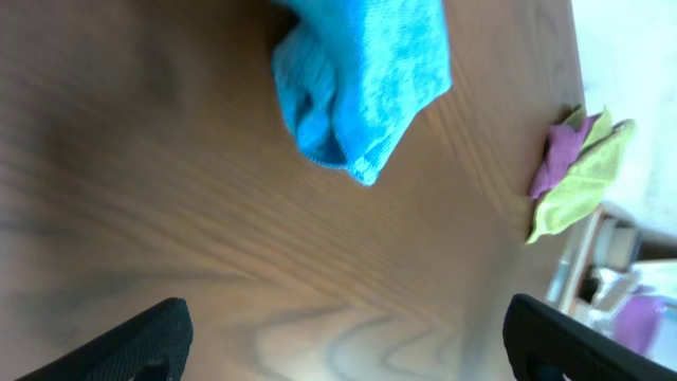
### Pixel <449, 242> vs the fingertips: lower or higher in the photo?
higher

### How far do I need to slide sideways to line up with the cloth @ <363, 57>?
1.2 centimeters right

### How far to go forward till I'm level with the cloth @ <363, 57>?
11.8 centimeters

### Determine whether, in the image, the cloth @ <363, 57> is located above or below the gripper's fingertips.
above

